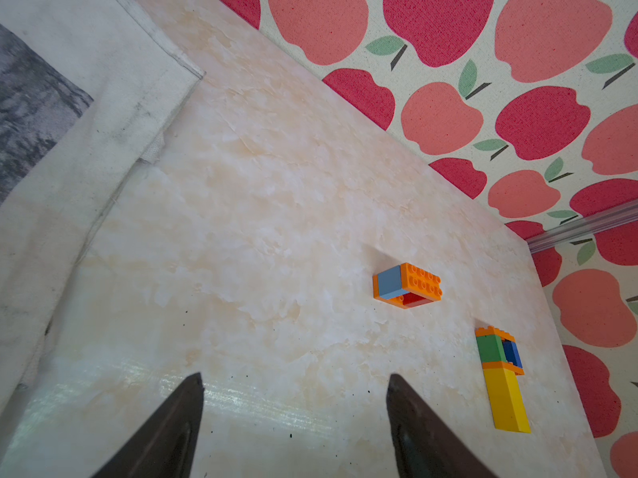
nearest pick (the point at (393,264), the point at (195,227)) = point at (195,227)
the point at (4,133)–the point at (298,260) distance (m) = 0.27
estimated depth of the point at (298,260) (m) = 0.33
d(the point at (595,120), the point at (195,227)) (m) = 0.80
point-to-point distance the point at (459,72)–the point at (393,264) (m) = 0.37
